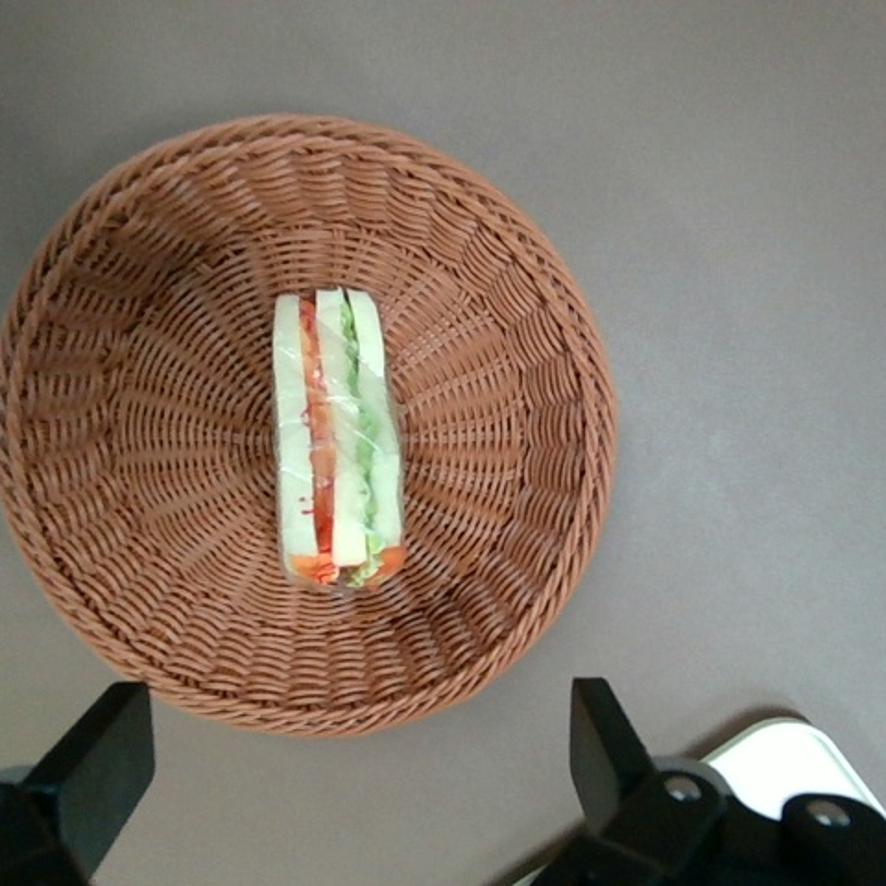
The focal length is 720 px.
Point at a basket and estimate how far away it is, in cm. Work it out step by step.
Position in the image: (78, 536)
Opposite edges: (30, 265), (574, 586)
Size in the image = √((574 - 30)² + (586 - 265)²) = 632 px
True size ≈ 28.9 cm
Distance = focal length × true size / size in the image = 720 × 28.9 / 632 = 32.9 cm
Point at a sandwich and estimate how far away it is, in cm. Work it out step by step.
Position in the image: (336, 442)
Opposite edges: (275, 440), (396, 436)
Size in the image = √((396 - 275)² + (440 - 436)²) = 121 px
True size ≈ 5.0 cm
Distance = focal length × true size / size in the image = 720 × 5.0 / 121 = 29.8 cm
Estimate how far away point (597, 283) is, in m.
0.37
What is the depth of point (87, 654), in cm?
41.0
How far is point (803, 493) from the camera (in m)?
0.39
